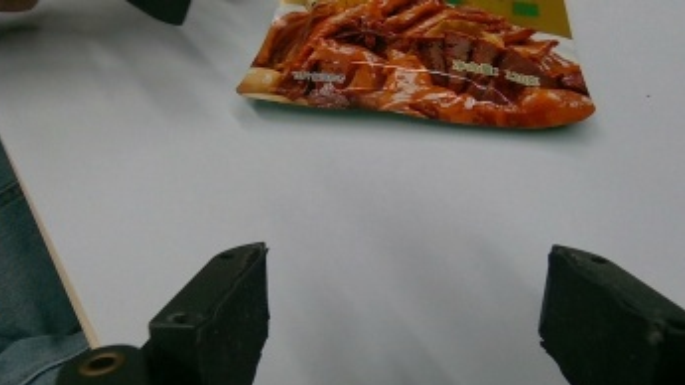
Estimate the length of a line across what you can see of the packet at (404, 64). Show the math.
Actual span ≈ 16.1 cm
Edge pixels: (253, 64), (576, 64)
Span in pixels = 576 − 253 = 323 px
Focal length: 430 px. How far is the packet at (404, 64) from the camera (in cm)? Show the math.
Distance from the camera = focal length × actual span / span in pixels = 430 × 16.1 / 323 = 21.4 cm
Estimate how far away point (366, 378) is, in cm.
14.1
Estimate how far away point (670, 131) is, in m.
0.193
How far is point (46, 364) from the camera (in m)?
0.260
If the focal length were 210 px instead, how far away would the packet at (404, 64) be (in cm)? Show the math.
Distance from the camera = focal length × actual span / span in pixels = 210 × 16.1 / 323 = 10.5 cm
